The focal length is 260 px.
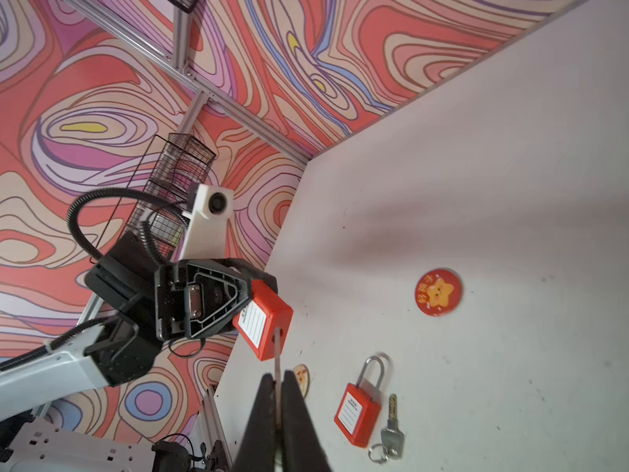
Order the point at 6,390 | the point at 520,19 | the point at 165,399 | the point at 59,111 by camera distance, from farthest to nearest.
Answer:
the point at 165,399, the point at 59,111, the point at 520,19, the point at 6,390

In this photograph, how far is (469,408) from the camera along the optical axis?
0.247 meters

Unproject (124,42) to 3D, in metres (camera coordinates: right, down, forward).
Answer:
(-0.517, -0.494, 0.643)

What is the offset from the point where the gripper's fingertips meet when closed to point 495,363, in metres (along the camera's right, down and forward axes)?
(0.164, 0.050, 0.154)

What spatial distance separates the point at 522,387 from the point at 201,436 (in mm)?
696

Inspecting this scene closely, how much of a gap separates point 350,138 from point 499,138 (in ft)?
1.228

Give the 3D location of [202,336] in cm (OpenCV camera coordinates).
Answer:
(-9.9, 8.3, 21.9)

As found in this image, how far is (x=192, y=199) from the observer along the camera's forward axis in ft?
0.842

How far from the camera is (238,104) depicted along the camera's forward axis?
0.781 metres

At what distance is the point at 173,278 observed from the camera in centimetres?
23.0

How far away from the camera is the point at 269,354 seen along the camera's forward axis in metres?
0.190

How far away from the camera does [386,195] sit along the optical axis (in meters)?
0.463

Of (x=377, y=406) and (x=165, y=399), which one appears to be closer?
(x=377, y=406)

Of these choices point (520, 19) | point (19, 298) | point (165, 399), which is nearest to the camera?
point (520, 19)

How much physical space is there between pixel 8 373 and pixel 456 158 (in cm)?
60.6

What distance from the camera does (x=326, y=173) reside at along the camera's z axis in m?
0.705

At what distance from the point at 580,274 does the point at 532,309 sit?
0.129ft

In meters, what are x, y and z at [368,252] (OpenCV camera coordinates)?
(0.082, 0.024, 0.436)

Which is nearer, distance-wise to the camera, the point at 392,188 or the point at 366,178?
the point at 392,188

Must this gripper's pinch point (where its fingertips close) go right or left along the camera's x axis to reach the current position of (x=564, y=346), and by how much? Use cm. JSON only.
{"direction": "right", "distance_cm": 19.4}

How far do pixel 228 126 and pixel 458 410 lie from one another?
809 mm

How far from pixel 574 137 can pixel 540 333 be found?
0.174 metres

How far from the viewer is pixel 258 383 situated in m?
0.528

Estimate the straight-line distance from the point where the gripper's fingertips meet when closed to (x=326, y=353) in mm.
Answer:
340

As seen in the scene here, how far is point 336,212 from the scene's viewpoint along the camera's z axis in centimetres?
57.3

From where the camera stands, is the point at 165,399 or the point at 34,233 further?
the point at 165,399

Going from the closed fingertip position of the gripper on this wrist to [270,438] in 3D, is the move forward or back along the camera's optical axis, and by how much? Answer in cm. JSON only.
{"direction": "back", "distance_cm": 2.9}
